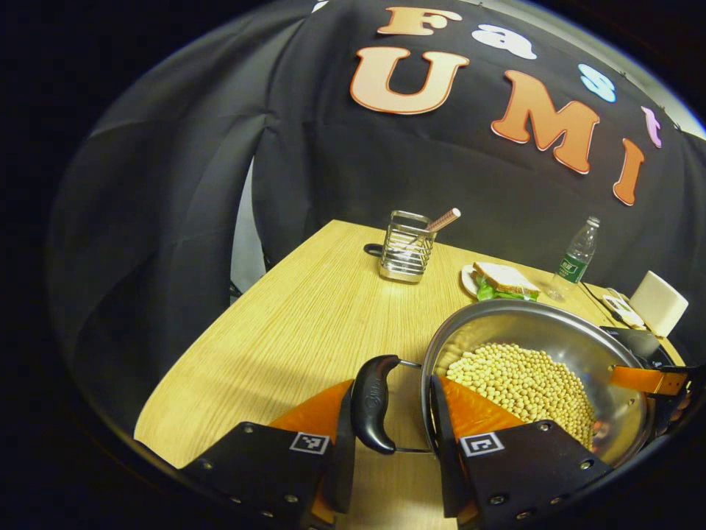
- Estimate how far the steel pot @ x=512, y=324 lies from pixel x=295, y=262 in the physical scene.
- About 31.6 cm.
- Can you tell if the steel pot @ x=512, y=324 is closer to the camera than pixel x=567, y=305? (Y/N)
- Y.
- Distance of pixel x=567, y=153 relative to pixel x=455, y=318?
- About 70.8 cm.
